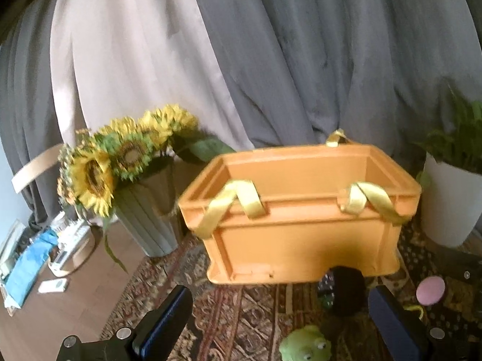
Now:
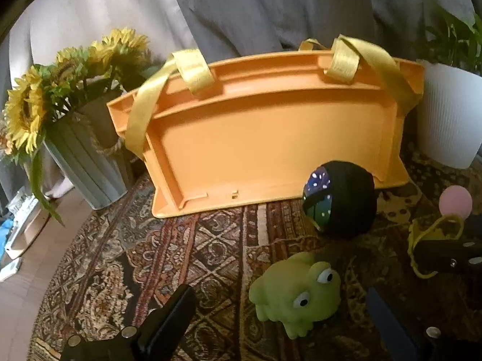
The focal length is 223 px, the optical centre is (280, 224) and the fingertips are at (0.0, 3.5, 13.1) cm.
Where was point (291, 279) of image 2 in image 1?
[303, 342]
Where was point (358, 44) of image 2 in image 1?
[366, 190]
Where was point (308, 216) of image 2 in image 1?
[320, 301]
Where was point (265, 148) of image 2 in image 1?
[296, 249]
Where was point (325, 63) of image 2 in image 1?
[342, 202]
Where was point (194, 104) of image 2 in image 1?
[249, 222]
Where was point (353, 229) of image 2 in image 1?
[347, 313]
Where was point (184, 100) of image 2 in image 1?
[241, 216]
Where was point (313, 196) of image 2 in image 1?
[323, 291]
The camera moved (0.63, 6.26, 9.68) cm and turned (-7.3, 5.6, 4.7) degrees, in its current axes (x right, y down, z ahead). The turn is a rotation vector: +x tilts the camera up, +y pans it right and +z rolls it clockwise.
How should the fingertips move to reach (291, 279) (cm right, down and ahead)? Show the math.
In image 1: (303, 342)
Lens distortion: too large to triangulate
Depth by eye ≈ 11.5 cm
Right of the camera = (x − centre x) × depth ÷ focal length = (291 − 280) × 11.5 ÷ 223 = 0.6 cm
Down from the camera = (y − centre y) × depth ÷ focal length = (279 − 224) × 11.5 ÷ 223 = 2.8 cm
From the fingertips = (right, down, depth) − fingertips = (0.6, 2.8, 11.5) − (0.0, 3.5, 13.1) = (0.6, -0.7, -1.6) cm
Would closing now pinch that exact spot? yes
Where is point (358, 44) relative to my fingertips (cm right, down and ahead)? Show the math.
In image 1: (366, 190)
Lens distortion: too large to triangulate
Depth by eye ≈ 11.4 cm
Right of the camera ≈ 5.7 cm
Down from the camera ≈ -13.1 cm
From the fingertips = (right, down, depth) − fingertips = (5.7, -13.1, 11.4) − (0.0, 3.5, 13.1) = (5.7, -16.6, -1.7) cm
Would closing now pinch that exact spot? no
